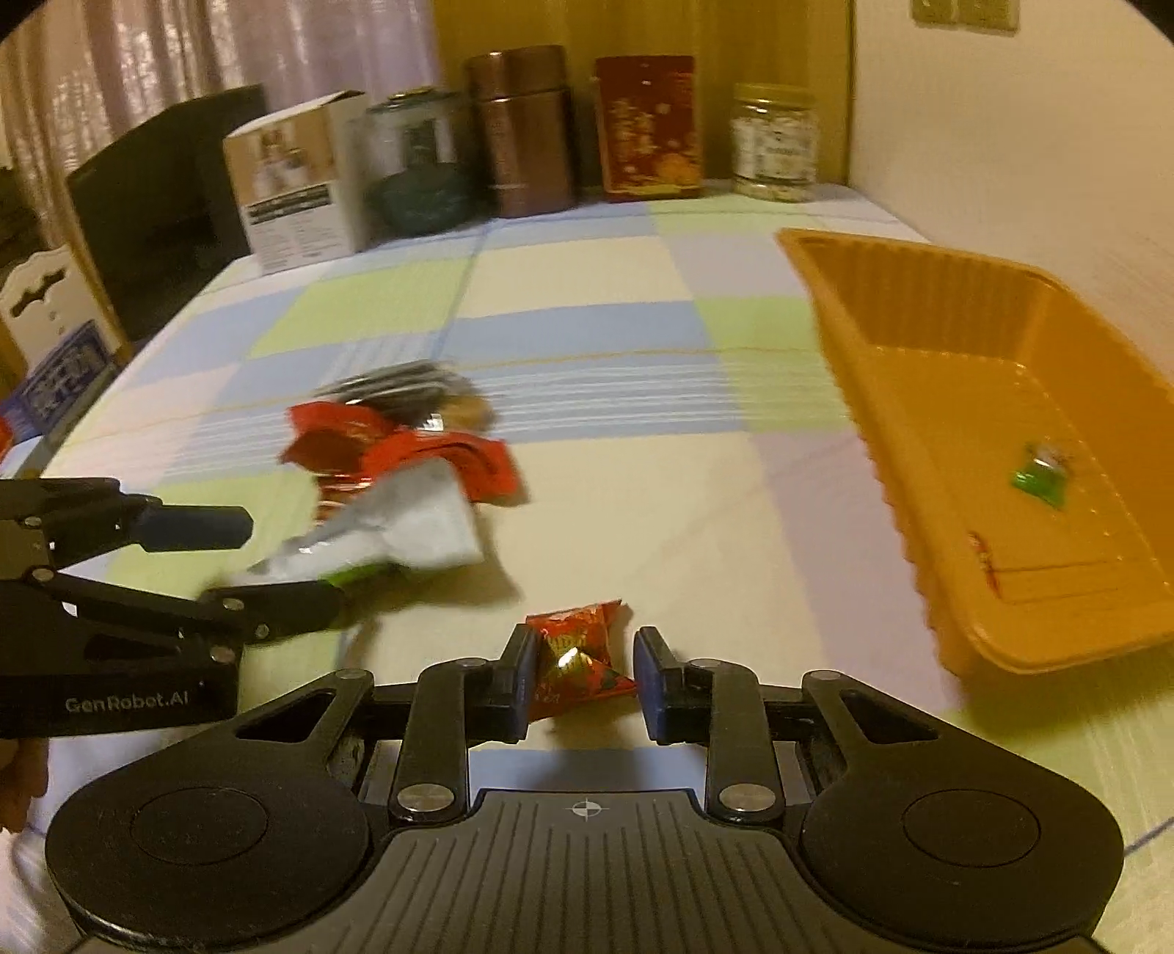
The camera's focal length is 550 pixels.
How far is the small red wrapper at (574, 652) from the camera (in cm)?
15.4
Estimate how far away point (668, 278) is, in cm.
38.0
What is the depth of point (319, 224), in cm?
48.8
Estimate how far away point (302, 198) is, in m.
0.463
